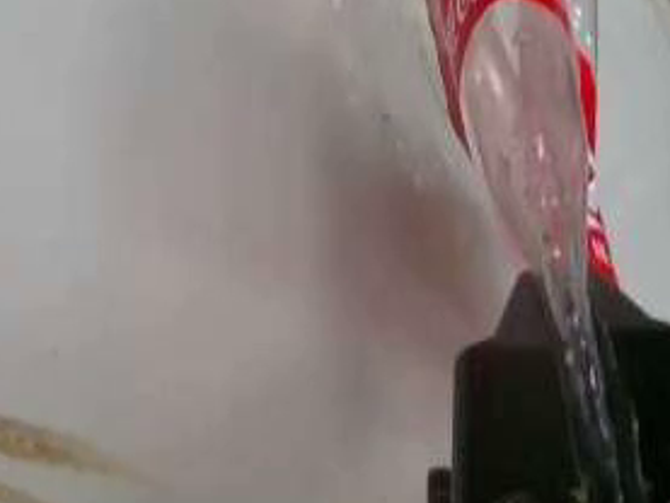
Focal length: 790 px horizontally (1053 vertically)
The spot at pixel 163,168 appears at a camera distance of 5.1 inches.
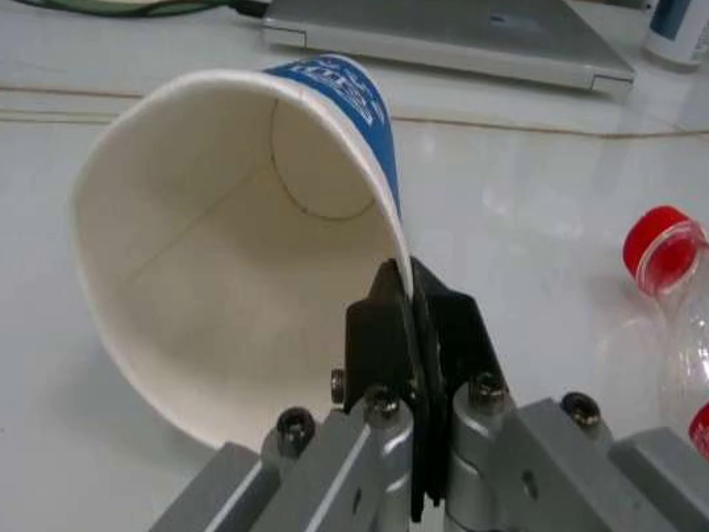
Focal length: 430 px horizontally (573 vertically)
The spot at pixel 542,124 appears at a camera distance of 12.2 inches.
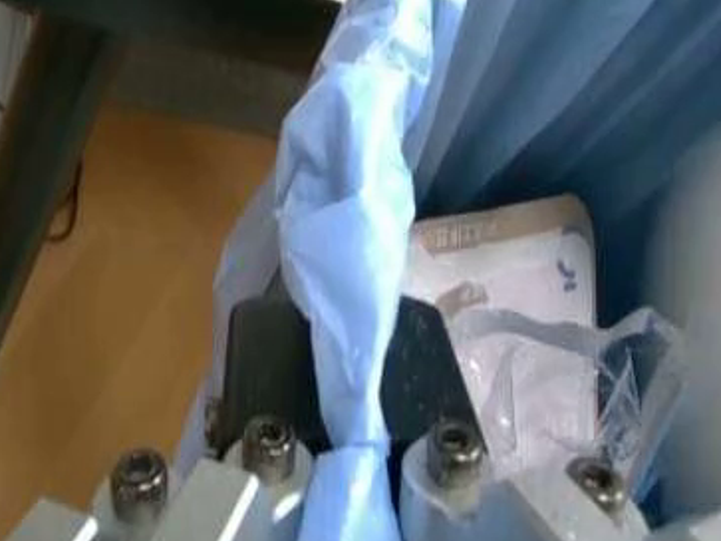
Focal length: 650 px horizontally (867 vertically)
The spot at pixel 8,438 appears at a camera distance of 31.3 inches.
